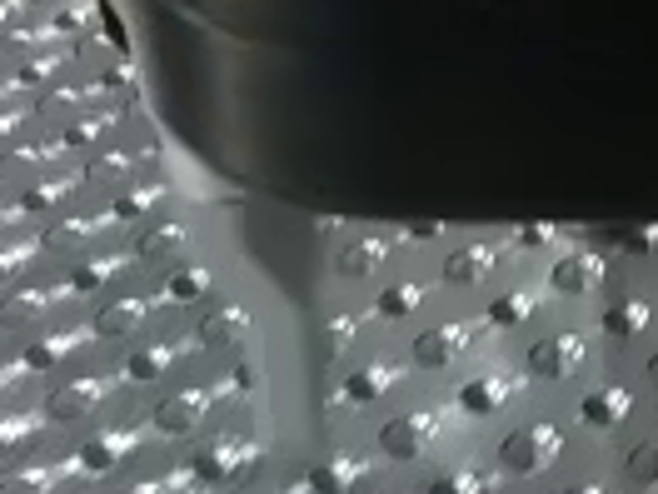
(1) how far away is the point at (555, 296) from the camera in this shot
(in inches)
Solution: Approximately 10.2 inches
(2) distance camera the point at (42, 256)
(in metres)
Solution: Approximately 0.292 metres
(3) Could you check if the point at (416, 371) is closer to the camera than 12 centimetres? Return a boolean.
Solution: False
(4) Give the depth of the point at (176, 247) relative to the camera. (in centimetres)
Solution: Approximately 28.8 centimetres
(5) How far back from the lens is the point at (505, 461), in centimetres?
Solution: Approximately 23.4 centimetres
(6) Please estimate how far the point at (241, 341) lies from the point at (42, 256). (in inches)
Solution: Approximately 1.9 inches
